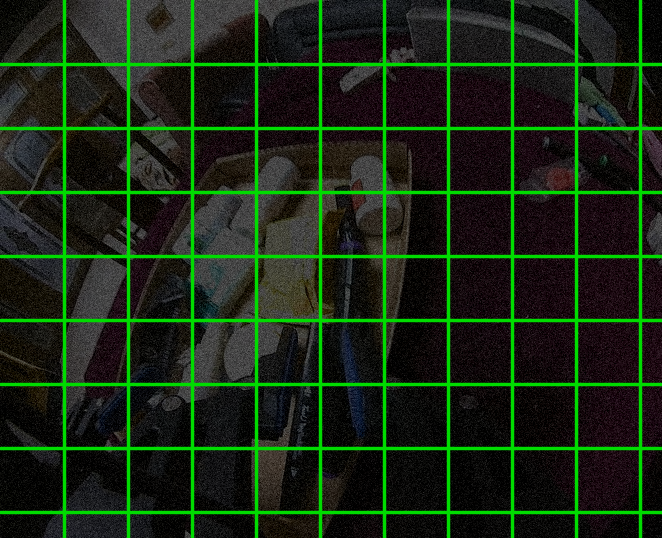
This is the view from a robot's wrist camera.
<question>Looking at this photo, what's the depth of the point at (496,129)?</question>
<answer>19.8 cm</answer>
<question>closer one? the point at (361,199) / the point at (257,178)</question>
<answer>the point at (361,199)</answer>
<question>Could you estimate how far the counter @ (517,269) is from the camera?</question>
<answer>14.3 cm</answer>
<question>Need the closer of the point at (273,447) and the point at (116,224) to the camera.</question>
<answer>the point at (273,447)</answer>
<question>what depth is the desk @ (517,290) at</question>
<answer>13.7 cm</answer>
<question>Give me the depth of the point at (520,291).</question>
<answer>13.6 cm</answer>
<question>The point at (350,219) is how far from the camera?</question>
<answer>17.5 cm</answer>
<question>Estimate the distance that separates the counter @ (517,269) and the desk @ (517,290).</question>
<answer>1.6 cm</answer>
